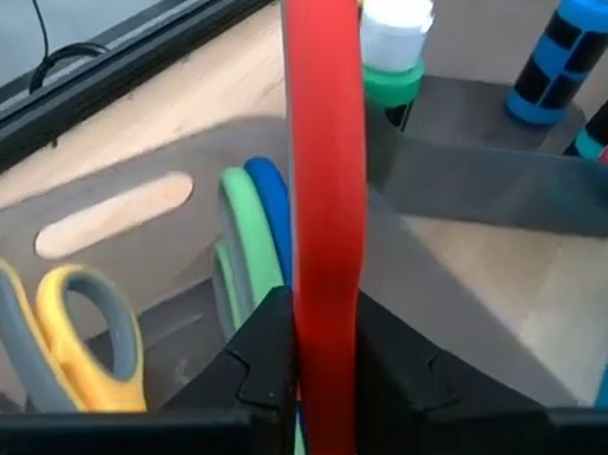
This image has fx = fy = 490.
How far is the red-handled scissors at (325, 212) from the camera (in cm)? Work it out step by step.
Physical size ≈ 1.0 cm
Edge pixels: (292, 213), (365, 211)
Size in the image = √((365 − 292)² + (213 − 211)²) = 73 px
Depth = focal length × physical size / size in the image = 490 × 1.0 / 73 = 6.7 cm
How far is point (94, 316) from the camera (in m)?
0.18
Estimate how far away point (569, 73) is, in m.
0.27
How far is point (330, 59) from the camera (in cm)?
6.5
